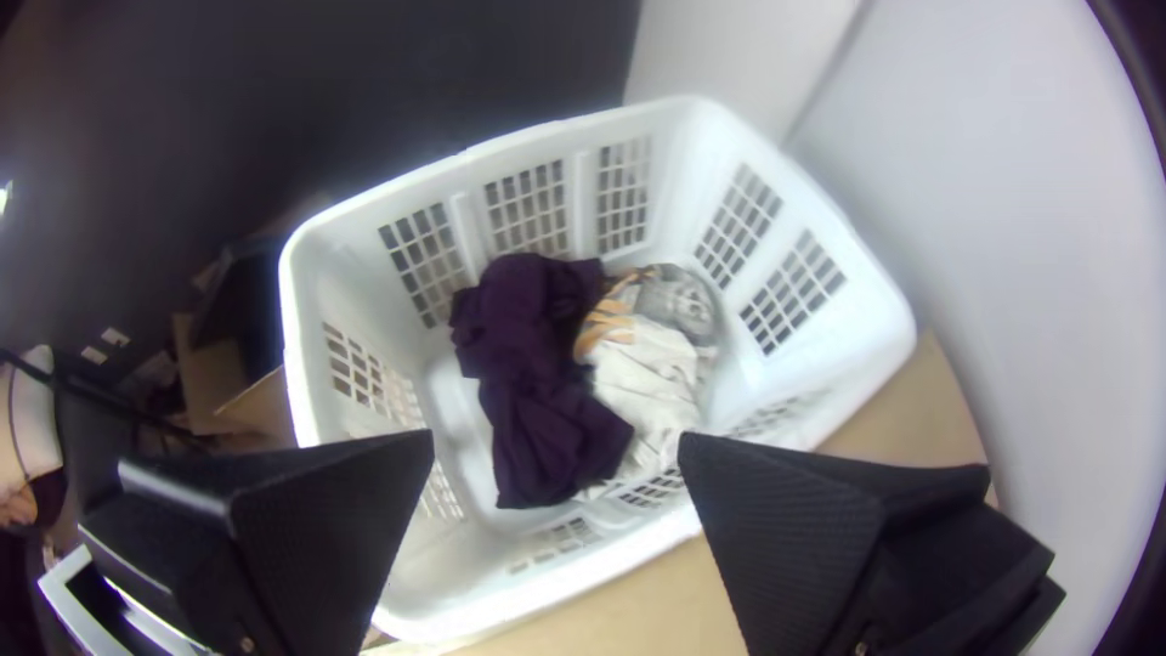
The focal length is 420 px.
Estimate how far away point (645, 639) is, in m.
0.241
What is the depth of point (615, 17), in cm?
77.1
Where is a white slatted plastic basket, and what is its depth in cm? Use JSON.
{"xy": [650, 182], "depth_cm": 54.8}
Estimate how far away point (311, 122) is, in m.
0.579
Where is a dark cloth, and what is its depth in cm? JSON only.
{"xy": [516, 317], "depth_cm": 49.4}
